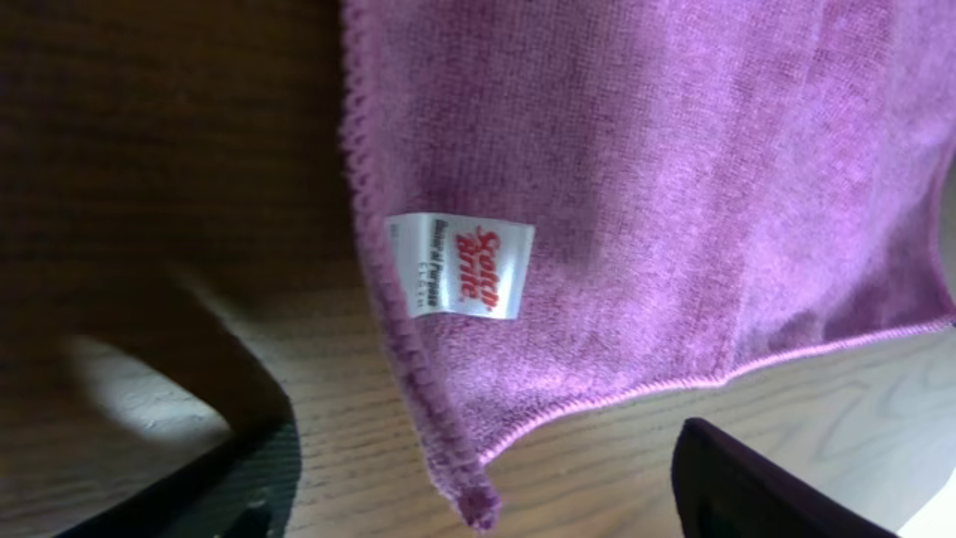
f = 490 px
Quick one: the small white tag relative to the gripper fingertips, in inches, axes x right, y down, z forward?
[-0.1, -1.4, 0.3]

